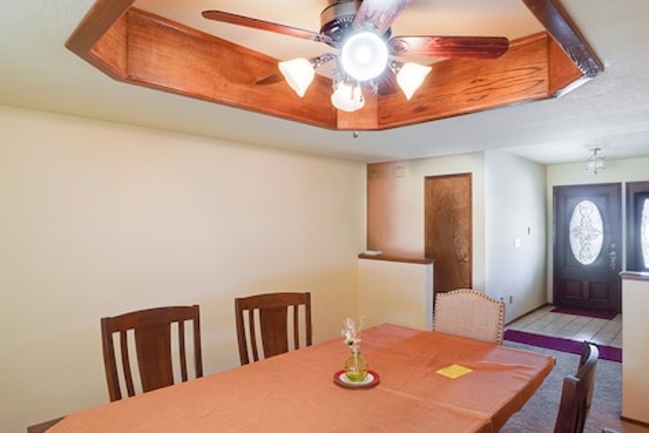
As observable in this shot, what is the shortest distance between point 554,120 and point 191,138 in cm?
275

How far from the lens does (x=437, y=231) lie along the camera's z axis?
4.51 m

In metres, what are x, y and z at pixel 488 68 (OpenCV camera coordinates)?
(0.97, -0.87, 2.27)

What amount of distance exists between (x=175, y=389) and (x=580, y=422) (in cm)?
148

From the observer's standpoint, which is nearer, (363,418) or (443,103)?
(363,418)

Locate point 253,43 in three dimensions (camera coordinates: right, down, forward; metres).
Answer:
(-0.38, -0.93, 2.11)

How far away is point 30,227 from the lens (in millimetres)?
2458

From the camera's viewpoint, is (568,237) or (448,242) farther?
(568,237)

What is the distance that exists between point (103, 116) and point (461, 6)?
7.44 ft

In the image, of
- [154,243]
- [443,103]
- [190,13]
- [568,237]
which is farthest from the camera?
[568,237]

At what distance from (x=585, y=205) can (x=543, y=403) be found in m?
4.04

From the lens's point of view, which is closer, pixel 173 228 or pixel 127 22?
pixel 127 22

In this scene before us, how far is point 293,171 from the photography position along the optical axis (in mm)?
3957

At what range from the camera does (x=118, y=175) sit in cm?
281

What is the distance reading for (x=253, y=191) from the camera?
11.8 ft

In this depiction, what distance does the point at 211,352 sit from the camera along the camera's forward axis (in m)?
3.26

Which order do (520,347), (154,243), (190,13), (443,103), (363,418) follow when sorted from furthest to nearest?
(520,347) → (154,243) → (443,103) → (190,13) → (363,418)

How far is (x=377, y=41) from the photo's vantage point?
1.42m

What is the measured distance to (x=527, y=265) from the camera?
540 centimetres

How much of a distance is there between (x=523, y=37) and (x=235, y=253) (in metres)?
2.65

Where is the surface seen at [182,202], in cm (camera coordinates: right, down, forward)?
(-113, -11, 313)

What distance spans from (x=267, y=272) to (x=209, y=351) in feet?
2.78

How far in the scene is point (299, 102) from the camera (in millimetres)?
2611
